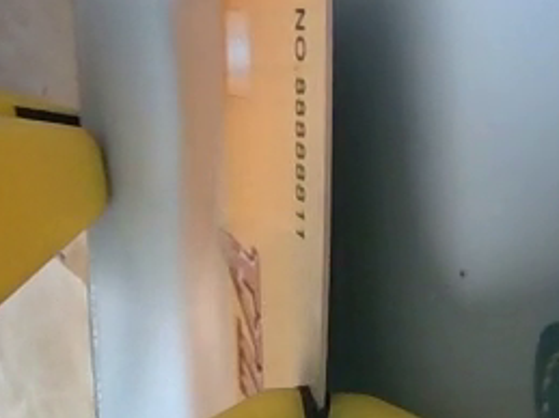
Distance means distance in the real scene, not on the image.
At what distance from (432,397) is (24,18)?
0.137 m

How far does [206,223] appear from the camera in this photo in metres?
0.124

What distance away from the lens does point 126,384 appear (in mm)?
164

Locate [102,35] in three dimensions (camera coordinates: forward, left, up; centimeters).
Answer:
(14.9, 3.1, 3.1)

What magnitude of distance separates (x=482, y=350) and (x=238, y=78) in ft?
0.142

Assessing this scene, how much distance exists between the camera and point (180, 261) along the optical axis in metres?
0.138

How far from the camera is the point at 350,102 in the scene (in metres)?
0.106

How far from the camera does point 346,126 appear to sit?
0.352 ft

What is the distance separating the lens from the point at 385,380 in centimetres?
10.7

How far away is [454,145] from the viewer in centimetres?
9.1

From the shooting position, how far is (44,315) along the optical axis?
21.4 cm

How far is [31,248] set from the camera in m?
0.138

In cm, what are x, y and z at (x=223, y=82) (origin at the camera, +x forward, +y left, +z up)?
(11.0, 0.7, 1.7)

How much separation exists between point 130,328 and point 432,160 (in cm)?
8.3

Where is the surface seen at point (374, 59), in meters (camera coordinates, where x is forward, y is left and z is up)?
(0.101, -0.011, 0.018)
